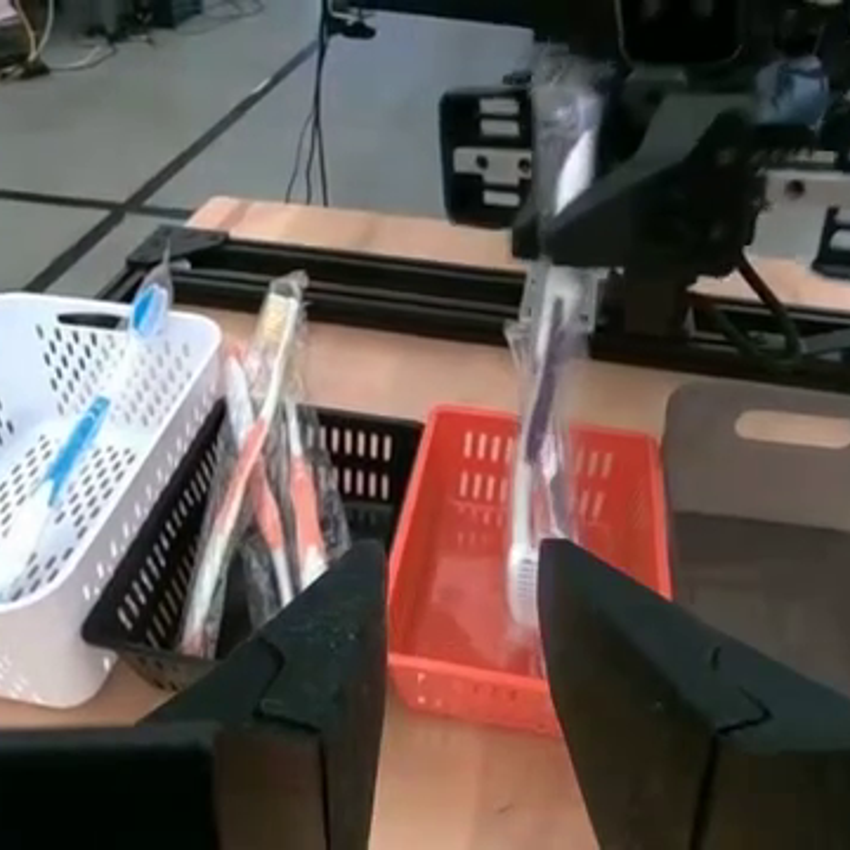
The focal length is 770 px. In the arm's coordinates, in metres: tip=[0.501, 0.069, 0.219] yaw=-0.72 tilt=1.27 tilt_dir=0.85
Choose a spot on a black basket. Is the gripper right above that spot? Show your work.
Black basket: at (180, 556)
Spot straight below the gripper: below the picture
Gap right in the picture: about -0.106 m
Gap up in the picture: about 0.171 m
Picture right, in the arm's axes = (cos(yaw), sin(yaw)) = (cos(-0.72), sin(-0.72)) = (0.752, -0.659)
Picture up, in the arm's axes = (-sin(yaw), cos(yaw)) = (0.659, 0.752)
Move = gap right * picture right + gap up * picture up = -0.106 * (0.752, -0.659) + 0.171 * (0.659, 0.752) = (0.033, 0.198) m
New position = tip + move = (0.501, 0.069) + (0.033, 0.198) = (0.534, 0.267) m
Distance to move = sqrt(0.033^2 + 0.198^2) = 0.201 m
Lined up (within 0.02 m)? 0.201 >= 0.02, so no
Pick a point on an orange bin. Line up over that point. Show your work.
Orange bin: at (449, 589)
Spot straight below the gripper: below the picture
Gap right in the picture: about 0.021 m
Gap up in the picture: about 0.174 m
Picture right, in the arm's axes = (cos(yaw), sin(yaw)) = (cos(-0.72), sin(-0.72)) = (0.752, -0.659)
Picture up, in the arm's axes = (-sin(yaw), cos(yaw)) = (0.659, 0.752)
Move = gap right * picture right + gap up * picture up = 0.021 * (0.752, -0.659) + 0.174 * (0.659, 0.752) = (0.130, 0.117) m
New position = tip + move = (0.501, 0.069) + (0.130, 0.117) = (0.631, 0.186) m
Distance to move = sqrt(0.130^2 + 0.117^2) = 0.175 m
Lined up already (within 0.02 m)? 0.175 >= 0.02, so no
